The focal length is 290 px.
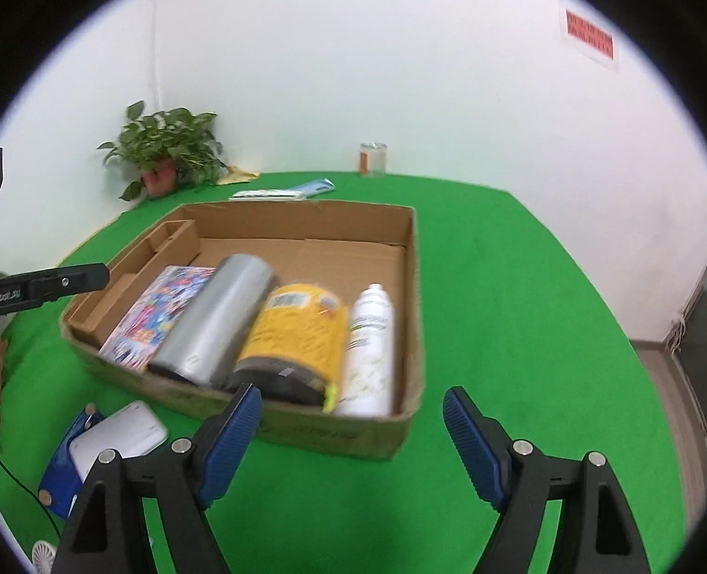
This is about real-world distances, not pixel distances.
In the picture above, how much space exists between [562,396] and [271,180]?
0.956 metres

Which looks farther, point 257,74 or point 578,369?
point 257,74

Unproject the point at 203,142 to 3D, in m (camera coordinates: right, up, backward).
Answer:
(-0.540, 0.540, -0.833)

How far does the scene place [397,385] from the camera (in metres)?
0.247

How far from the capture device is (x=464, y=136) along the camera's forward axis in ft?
2.643

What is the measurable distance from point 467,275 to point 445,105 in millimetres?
677

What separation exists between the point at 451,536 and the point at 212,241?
58.7cm

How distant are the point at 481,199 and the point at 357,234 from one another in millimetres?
511

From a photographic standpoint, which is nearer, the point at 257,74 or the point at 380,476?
the point at 380,476

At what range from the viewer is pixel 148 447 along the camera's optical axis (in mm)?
175

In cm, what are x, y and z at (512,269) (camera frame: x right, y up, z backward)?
(28.2, 3.5, -44.9)

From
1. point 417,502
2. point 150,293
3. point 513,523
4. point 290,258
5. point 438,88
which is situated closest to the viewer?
point 513,523

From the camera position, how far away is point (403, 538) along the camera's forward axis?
148mm

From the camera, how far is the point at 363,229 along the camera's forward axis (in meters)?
0.467

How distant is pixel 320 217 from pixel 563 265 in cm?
50.5

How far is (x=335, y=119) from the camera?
0.834m

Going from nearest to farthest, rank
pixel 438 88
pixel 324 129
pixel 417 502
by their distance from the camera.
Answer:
pixel 417 502
pixel 438 88
pixel 324 129

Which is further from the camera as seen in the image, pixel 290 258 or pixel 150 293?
pixel 290 258

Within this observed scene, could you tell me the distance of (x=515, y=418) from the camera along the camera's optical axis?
9.01 inches

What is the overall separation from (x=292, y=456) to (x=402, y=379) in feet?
0.395

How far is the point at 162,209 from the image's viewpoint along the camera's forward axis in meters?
0.749

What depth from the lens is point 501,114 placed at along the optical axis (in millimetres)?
731

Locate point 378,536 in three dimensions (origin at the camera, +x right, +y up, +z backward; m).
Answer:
(0.020, -0.186, -0.151)
